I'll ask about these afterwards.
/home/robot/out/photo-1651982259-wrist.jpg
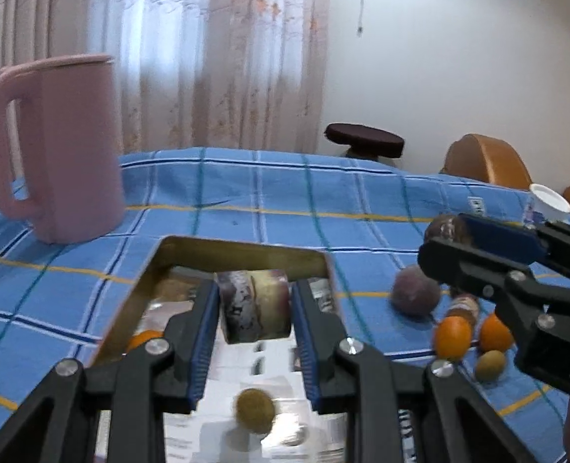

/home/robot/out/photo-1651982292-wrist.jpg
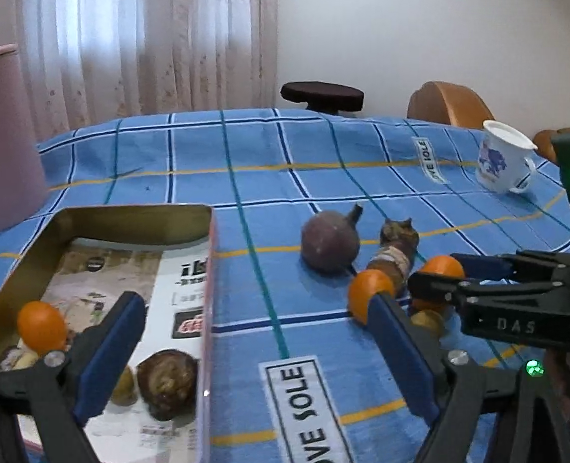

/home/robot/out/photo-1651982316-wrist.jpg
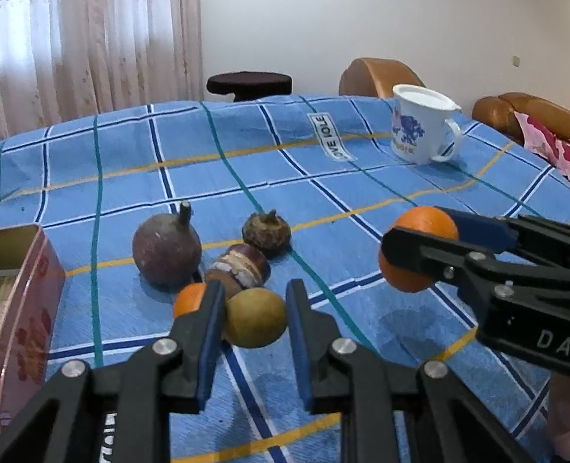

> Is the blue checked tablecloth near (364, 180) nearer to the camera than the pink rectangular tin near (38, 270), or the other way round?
the pink rectangular tin
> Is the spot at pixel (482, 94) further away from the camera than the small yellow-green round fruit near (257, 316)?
yes
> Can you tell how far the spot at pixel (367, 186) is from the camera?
33.2 cm
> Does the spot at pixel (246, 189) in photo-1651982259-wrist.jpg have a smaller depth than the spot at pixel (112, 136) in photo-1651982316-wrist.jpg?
no
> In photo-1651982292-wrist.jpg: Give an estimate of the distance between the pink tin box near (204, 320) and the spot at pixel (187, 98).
151.4 cm
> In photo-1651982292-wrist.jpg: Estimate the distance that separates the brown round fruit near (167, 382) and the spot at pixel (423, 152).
46.3 cm
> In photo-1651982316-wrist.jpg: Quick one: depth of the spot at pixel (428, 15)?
184.9 cm
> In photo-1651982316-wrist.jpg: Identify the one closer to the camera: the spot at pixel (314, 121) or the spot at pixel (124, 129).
the spot at pixel (124, 129)
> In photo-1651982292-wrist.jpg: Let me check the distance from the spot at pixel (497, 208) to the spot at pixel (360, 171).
21.6 cm
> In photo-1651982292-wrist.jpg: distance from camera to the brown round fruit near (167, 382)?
13.2 cm
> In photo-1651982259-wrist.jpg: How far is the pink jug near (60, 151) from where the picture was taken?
24.6 cm
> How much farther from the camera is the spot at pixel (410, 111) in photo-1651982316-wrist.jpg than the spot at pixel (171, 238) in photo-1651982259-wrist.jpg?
10.7 cm
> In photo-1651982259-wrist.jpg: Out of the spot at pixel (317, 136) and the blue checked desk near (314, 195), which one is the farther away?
the spot at pixel (317, 136)
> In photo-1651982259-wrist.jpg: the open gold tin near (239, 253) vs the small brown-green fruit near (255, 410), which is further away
the open gold tin
